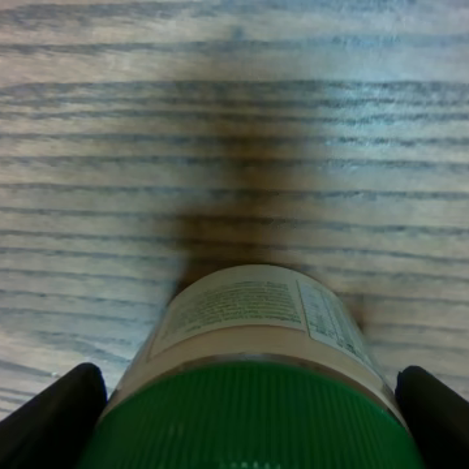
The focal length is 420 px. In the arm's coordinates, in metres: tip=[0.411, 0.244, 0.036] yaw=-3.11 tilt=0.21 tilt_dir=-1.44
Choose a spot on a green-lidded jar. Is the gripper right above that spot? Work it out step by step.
Green-lidded jar: at (254, 391)
Going straight down, the gripper lands at: (258, 313)
Gap right in the image ≈ 0.001 m
Gap up in the image ≈ 0.019 m, ignoring height (the point only appears below the landing spot because of the viewpoint)
Image right, in the arm's axes = (cos(yaw), sin(yaw)) = (cos(-3.11), sin(-3.11)) = (-1.000, -0.032)
Image up, in the arm's axes = (-sin(yaw), cos(yaw)) = (0.032, -1.000)
Move = gap right · image right + gap up · image up = 0.001 · (-1.000, -0.032) + 0.019 · (0.032, -1.000) = (0.000, -0.019) m
Goal = tip + move = (0.411, 0.244) + (0.000, -0.019) = (0.411, 0.225) m
Distance to move = √(0.000² + (-0.019)²) = 0.019 m
Lined up (within 0.02 m)? 0.019 < 0.02, so yes
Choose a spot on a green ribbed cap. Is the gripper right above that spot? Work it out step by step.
Green ribbed cap: at (237, 414)
Going straight down, the gripper lands at: (258, 313)
Gap right in the image ≈ -0.001 m
Gap up in the image ≈ 0.018 m, ignoring height (the point only appears below the landing spot because of the viewpoint)
Image right, in the arm's axes = (cos(yaw), sin(yaw)) = (cos(-3.11), sin(-3.11)) = (-1.000, -0.032)
Image up, in the arm's axes = (-sin(yaw), cos(yaw)) = (0.032, -1.000)
Move = gap right · image right + gap up · image up = -0.001 · (-1.000, -0.032) + 0.018 · (0.032, -1.000) = (0.002, -0.018) m
Goal = tip + move = (0.411, 0.244) + (0.002, -0.018) = (0.413, 0.226) m
Distance to move = √(0.002² + (-0.018)²) = 0.018 m
Lined up (within 0.02 m)? 0.018 < 0.02, so yes
